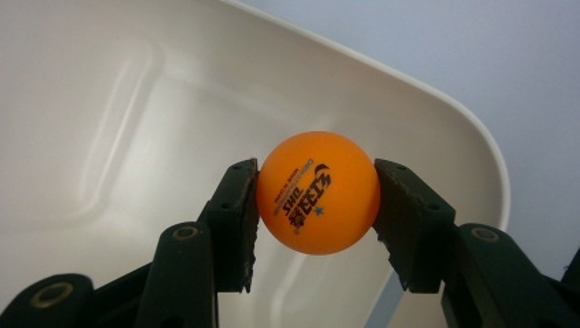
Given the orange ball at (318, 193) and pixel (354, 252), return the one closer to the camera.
the orange ball at (318, 193)
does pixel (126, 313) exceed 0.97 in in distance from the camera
yes
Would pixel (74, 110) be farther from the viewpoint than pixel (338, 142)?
yes
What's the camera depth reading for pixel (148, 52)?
9.6 in
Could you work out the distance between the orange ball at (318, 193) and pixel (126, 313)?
2.0 in
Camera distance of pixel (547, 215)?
8.7 in
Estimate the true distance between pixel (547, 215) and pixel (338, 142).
8.8 in
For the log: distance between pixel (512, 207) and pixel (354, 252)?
4.9 in
